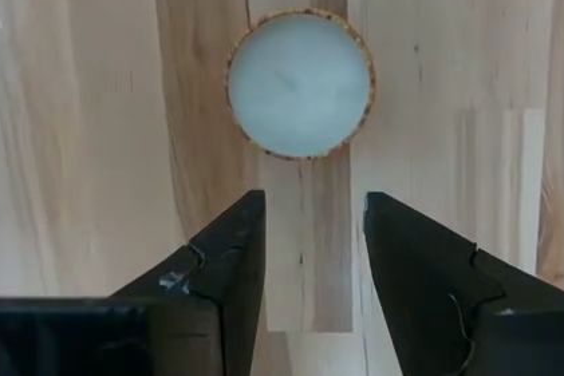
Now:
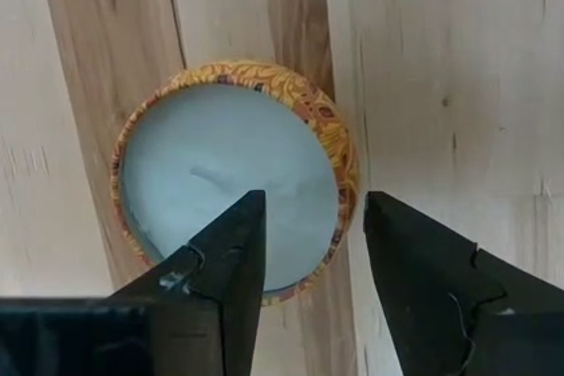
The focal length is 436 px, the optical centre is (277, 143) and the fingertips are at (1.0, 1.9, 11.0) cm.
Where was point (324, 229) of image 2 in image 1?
[353, 115]
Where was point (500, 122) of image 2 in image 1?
[447, 61]
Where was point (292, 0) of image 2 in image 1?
out of view
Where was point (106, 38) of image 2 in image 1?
out of view
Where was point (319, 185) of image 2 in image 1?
[355, 88]
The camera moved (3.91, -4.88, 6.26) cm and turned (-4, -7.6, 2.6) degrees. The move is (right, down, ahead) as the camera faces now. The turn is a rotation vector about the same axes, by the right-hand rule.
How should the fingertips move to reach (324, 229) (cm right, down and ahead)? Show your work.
Same point in image 1: (353, 115)
Lens distortion: small
Corrected for the turn = (353, 115) rotated by (4, 7.6, -2.6) degrees = (413, 78)
Parallax in y = 78 - 229 = -151 px
Pixels from centre = 78 - 143 = -65 px
Depth = (focal length * move down - pixels from centre * move ahead) / parallax = (436 * (-4.88) - (-65) * 6.26) / (-151) = (-2127.68 - (-406.9)) / (-151) = -1720.78 / (-151) = 11.4 cm
Right of the camera = (x - centre x) * depth / focal length = (324 - 277) * 11.4 / 436 = 1.2 cm
Down from the camera = (y - centre y) * depth / focal length = (229 - 143) * 11.4 / 436 = 2.2 cm
From the fingertips = (right, down, depth) - fingertips = (1.2, 2.2, 11.4) - (1.0, 1.9, 11.0) = (0.2, 0.3, 0.4) cm
Is that point where the fingertips would close? yes
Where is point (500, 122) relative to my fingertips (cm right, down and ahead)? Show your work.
Same point in image 1: (447, 61)
Lens distortion: small
Corrected for the turn = (447, 61) rotated by (4, 7.6, -2.6) degrees = (516, 13)
Parallax in y = 13 - 122 = -109 px
Pixels from centre = 13 - 143 = -130 px
Depth = (focal length * move down - pixels from centre * move ahead) / parallax = (436 * (-4.88) - (-130) * 6.26) / (-109) = (-2127.68 - (-813.8)) / (-109) = -1313.88 / (-109) = 12.1 cm
Right of the camera = (x - centre x) * depth / focal length = (500 - 277) * 12.1 / 436 = 6.2 cm
Down from the camera = (y - centre y) * depth / focal length = (122 - 143) * 12.1 / 436 = -0.6 cm
From the fingertips = (right, down, depth) - fingertips = (6.2, -0.6, 12.1) - (1.0, 1.9, 11.0) = (5.2, -2.5, 1.1) cm
Is that point where the fingertips would close? no
